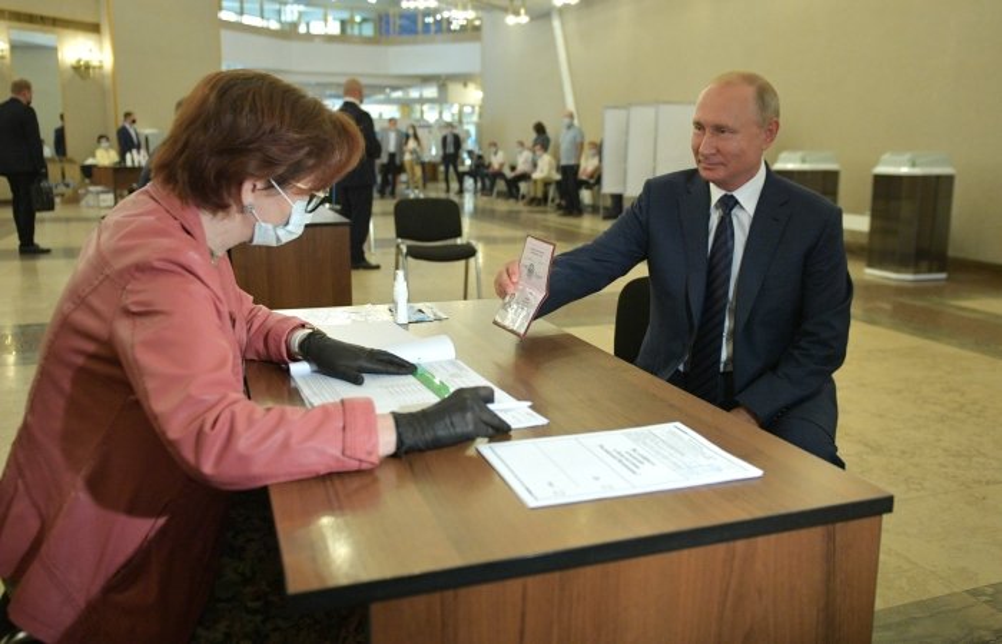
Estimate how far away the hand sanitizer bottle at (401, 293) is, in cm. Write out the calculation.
Edge pixels: (400, 269), (401, 325)
True size ≈ 14.5 cm
Size in pixels = √((401 − 400)² + (325 − 269)²) = 56 px
Focal length ≈ 860 px
Depth = focal length × true size / size in pixels = 860 × 14.5 / 56 = 222.7 cm
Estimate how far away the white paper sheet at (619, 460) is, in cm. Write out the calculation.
Edge pixels: (478, 445), (762, 476)
True size ≈ 39.9 cm
Size in pixels = √((762 − 478)² + (476 − 445)²) = 286 px
Depth = focal length × true size / size in pixels = 860 × 39.9 / 286 = 120.0 cm
